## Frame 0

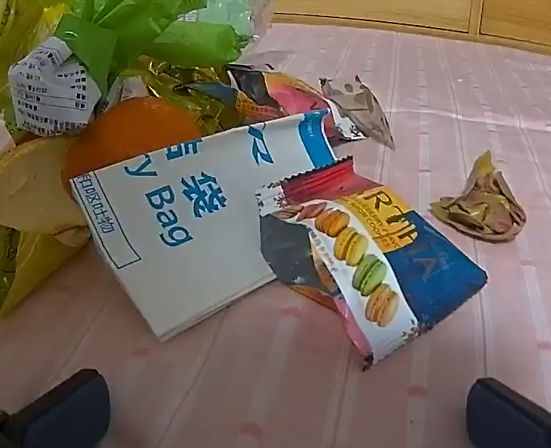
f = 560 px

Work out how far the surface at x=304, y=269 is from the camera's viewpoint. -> 18.4 centimeters
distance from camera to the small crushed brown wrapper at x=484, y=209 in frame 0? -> 21.7 centimeters
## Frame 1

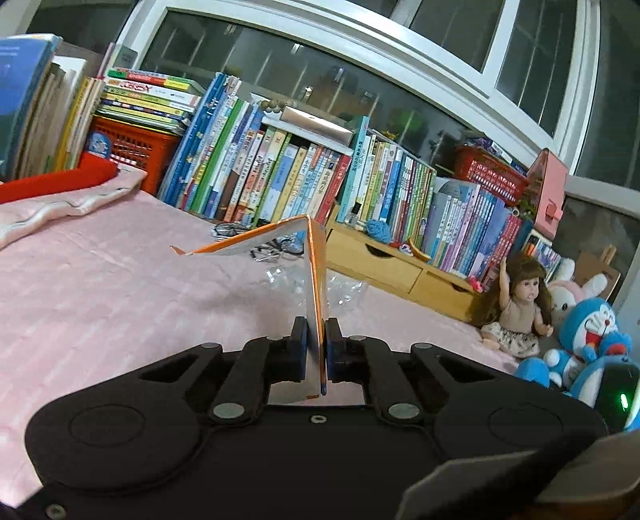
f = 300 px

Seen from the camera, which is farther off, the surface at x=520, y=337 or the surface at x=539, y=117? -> the surface at x=539, y=117
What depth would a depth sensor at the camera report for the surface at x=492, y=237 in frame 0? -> 21.7 centimeters
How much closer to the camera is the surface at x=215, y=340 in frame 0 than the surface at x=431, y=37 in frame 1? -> 51.2 centimeters
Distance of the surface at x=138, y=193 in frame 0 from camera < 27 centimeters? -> yep
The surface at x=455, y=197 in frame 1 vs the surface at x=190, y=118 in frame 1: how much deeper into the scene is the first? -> 12.0 centimeters
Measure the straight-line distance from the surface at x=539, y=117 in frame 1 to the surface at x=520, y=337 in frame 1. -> 81.4 centimeters
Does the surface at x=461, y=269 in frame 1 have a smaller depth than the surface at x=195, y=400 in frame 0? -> nope
